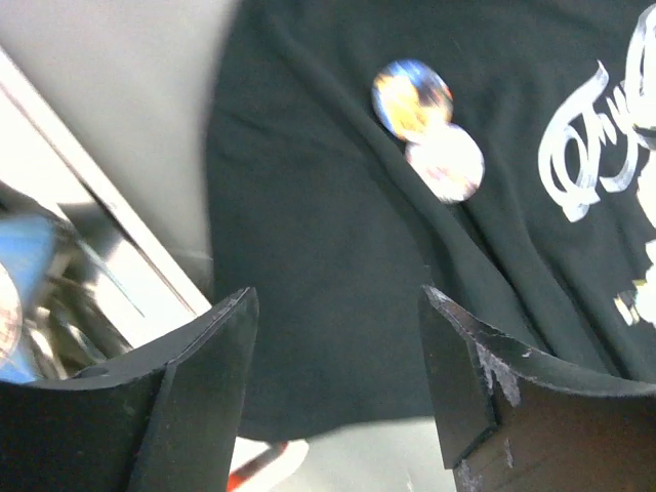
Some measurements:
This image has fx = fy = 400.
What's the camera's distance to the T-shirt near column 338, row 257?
about 0.261 m
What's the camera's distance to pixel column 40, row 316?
about 0.232 m
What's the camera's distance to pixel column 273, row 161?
about 0.246 m
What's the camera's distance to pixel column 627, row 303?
about 0.279 m
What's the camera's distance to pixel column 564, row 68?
about 0.246 m
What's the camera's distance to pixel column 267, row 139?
about 0.244 m
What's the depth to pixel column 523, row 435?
about 0.065 m
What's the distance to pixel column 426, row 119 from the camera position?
about 0.246 m
